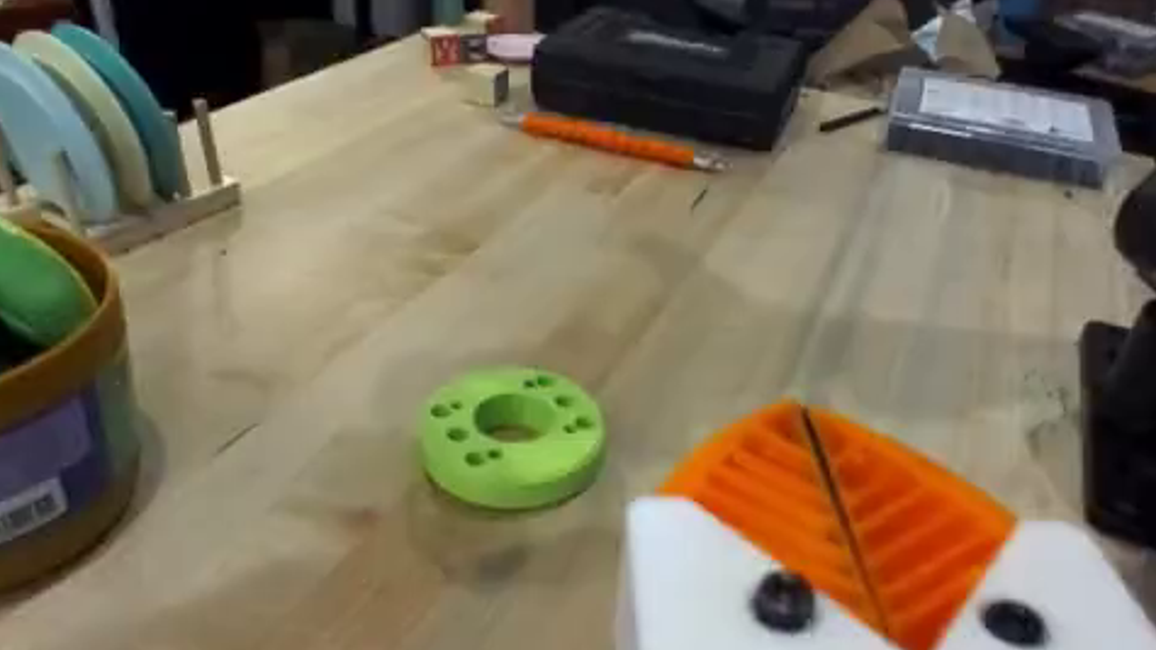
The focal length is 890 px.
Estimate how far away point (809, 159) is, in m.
0.774
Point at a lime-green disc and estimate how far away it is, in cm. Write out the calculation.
Position in the image: (512, 432)
Edge pixels: (419, 438), (604, 438)
Size in pixels = 604 - 419 = 185 px
Physical size: about 8.5 cm
Distance from the camera = focal length * physical size / size in pixels = 890 * 8.5 / 185 = 40.9 cm
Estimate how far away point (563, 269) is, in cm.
58.2
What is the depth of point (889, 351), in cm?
53.2
